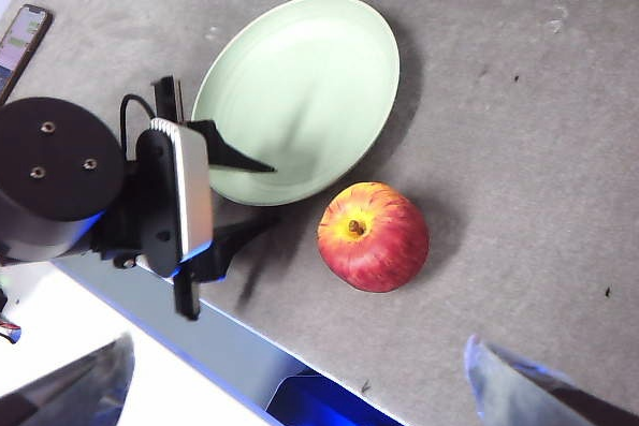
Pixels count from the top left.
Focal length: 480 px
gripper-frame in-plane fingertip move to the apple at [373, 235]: 4.3 centimetres to the right, 2.3 centimetres down
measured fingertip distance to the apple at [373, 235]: 17.2 centimetres
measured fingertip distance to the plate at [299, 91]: 35.5 centimetres
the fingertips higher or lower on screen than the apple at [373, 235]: lower
